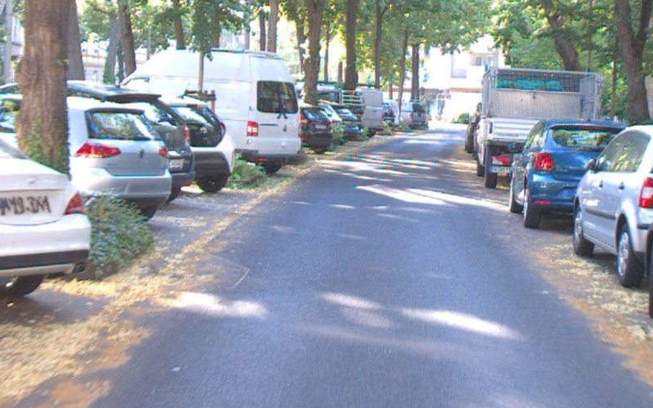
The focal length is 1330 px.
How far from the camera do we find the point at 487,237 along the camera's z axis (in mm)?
16360

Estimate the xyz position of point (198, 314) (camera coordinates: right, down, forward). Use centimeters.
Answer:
(-97, 79, 1014)

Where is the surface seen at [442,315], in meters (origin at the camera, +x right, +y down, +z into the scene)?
(0.88, 0.80, 10.05)

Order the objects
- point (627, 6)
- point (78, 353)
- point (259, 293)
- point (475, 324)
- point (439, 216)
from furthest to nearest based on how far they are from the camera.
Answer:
point (627, 6) > point (439, 216) > point (259, 293) > point (475, 324) > point (78, 353)

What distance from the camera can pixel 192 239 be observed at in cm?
1564

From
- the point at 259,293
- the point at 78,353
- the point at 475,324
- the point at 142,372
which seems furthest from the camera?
the point at 259,293

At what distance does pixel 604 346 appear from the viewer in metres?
8.95

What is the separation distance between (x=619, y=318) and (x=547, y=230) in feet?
24.9

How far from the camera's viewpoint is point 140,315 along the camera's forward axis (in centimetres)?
1009

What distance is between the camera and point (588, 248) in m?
14.7

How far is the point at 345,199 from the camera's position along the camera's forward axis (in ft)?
72.9

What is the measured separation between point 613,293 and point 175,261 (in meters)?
4.47

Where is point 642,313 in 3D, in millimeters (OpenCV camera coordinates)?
(2532, 830, 10644)

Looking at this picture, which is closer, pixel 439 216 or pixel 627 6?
pixel 439 216

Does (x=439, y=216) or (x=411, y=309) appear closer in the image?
(x=411, y=309)

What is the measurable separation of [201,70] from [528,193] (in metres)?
9.15

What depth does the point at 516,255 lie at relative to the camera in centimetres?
1443

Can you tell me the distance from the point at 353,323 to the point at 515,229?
27.0ft

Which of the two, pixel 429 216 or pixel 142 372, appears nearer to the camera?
pixel 142 372

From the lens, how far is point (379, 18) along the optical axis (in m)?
66.8

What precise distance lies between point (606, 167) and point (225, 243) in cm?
438

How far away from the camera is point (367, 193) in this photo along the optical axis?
23.8m

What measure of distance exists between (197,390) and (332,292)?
158 inches
